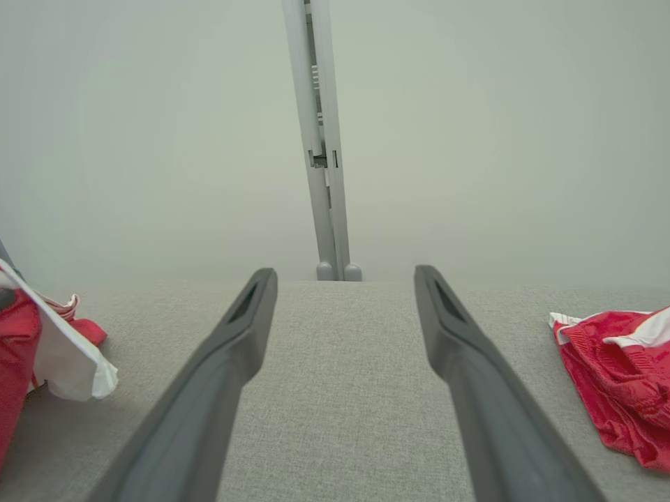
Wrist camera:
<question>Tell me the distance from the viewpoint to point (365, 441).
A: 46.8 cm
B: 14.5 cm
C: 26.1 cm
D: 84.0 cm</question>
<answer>C</answer>
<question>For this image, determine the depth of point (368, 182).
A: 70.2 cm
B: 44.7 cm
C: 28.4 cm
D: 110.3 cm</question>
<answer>A</answer>
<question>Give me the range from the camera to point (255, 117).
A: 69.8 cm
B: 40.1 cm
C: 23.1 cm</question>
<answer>A</answer>
